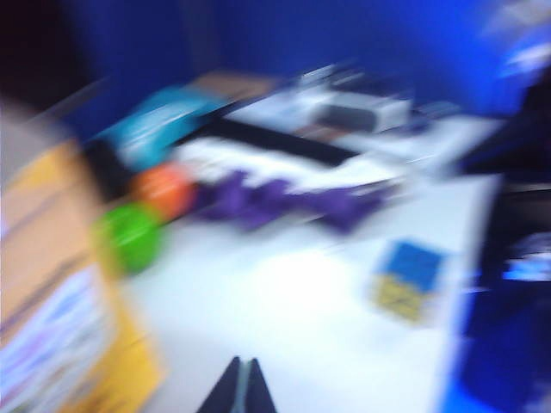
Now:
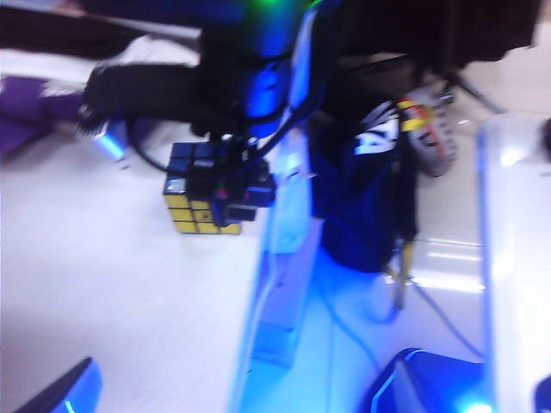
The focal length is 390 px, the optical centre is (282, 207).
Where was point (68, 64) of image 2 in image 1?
[302, 172]
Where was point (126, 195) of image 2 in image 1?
[333, 275]
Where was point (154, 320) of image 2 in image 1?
[357, 384]
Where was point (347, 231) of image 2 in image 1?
[487, 359]
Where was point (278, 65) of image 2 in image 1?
moved
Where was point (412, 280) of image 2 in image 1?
out of view
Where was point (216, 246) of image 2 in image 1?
[409, 333]
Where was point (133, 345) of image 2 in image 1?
[340, 401]
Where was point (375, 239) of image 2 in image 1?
[519, 375]
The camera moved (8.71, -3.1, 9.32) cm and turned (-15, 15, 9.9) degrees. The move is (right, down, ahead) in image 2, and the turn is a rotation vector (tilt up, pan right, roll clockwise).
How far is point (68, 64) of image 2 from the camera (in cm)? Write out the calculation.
Same point in image 1: (302, 172)
Lens distortion: small
Without the rotation = (302, 172) rotated by (15, -15, -9.9) degrees = (180, 68)
Parallax in x = 180 − 68 = 112 px
Pixels from centre = 180 − 282 = -102 px
Depth = (focal length × move right − pixels from centre × move ahead) / parallax = (390 × 8.71 − (-102) × 9.32) / 112 = (3396.9 − (-950.64)) / 112 = 4347.54 / 112 = 38.8 cm
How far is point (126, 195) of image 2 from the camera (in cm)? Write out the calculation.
Same point in image 1: (333, 275)
Lens distortion: small
Without the rotation = (333, 275) rotated by (15, -15, -9.9) degrees = (232, 171)
Parallax in x = 232 − 126 = 106 px
Pixels from centre = 232 − 282 = -50 px
Depth = (focal length × move right − pixels from centre × move ahead) / parallax = (390 × 8.71 − (-50) × 9.32) / 106 = (3396.9 − (-466)) / 106 = 3862.9 / 106 = 36.4 cm
